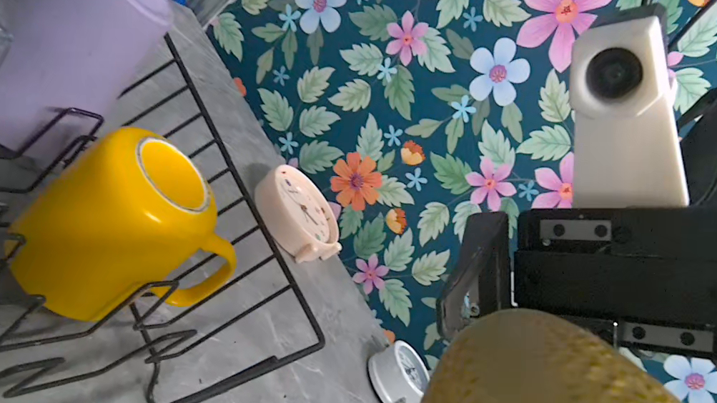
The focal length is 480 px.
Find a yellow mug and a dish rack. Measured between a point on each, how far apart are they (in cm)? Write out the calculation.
Yellow mug: at (122, 217), depth ≈ 26.1 cm
Dish rack: at (12, 354), depth ≈ 28.6 cm
Gap across the image ≈ 11.0 cm
Depth gap = 28.6 - 26.1 = 2.5 cm
Total distance = sqrt(gap across the image^2 + depth gap^2) = sqrt(11.0^2 + 2.5^2) = 11.3 cm
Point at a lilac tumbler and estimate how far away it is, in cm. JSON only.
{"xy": [88, 17], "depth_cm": 29.2}
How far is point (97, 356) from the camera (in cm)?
33.0
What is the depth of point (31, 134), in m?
0.32
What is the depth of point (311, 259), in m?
0.65
